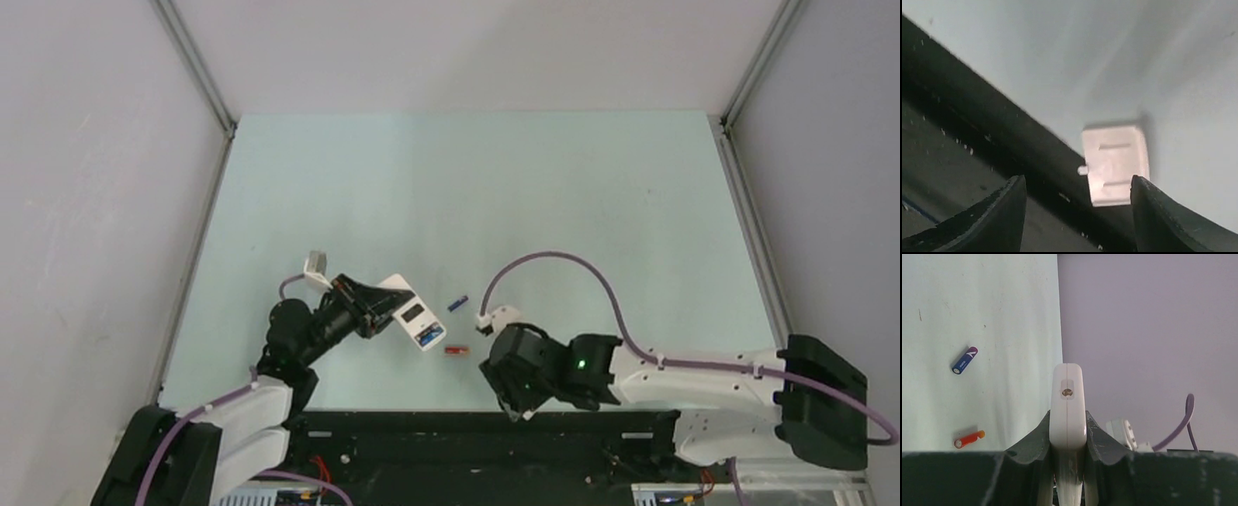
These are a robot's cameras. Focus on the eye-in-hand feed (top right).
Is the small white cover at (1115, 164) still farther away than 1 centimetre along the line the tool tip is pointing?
yep

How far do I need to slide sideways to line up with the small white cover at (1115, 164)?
right: 22 millimetres

